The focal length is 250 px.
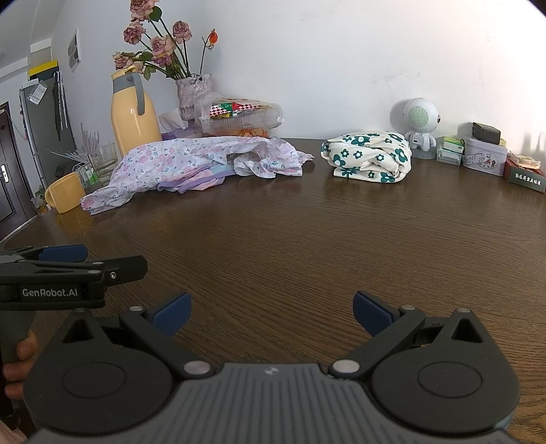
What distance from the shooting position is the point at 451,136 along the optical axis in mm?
467

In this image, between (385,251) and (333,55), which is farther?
(333,55)

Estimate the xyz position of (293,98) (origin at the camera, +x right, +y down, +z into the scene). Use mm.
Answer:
(58, -383, 660)

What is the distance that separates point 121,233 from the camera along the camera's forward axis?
347mm

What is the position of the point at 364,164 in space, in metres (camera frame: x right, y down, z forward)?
(0.149, -0.111, 0.388)

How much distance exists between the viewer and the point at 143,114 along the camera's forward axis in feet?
1.979

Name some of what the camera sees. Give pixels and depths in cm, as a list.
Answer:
- white round speaker [421,126]: 45.1 cm

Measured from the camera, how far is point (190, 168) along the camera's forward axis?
461mm

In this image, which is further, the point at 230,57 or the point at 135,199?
the point at 230,57

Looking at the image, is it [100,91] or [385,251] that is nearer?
[385,251]

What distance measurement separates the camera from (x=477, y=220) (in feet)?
0.861

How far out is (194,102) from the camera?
0.675 metres

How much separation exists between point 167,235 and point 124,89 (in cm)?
54.6

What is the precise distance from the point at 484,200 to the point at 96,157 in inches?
34.85

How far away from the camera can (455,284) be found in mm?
187

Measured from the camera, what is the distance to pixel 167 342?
0.065 meters

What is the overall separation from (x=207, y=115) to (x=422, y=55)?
522 mm

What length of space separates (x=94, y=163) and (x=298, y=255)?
2.113ft
